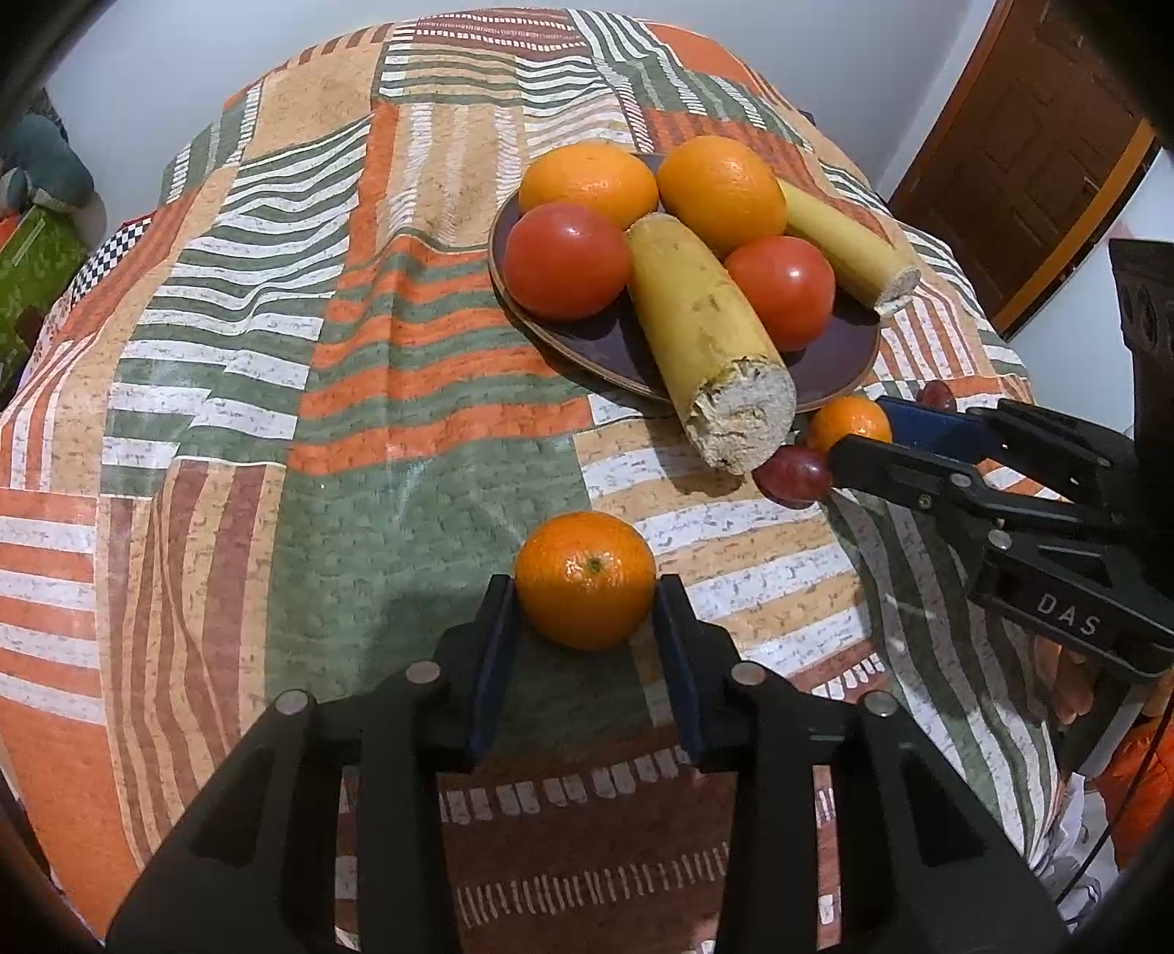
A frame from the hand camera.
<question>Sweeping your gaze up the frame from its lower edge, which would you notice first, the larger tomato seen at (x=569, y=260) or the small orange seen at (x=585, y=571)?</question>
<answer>the small orange</answer>
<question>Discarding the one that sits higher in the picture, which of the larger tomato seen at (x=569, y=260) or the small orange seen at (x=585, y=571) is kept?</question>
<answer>the small orange</answer>
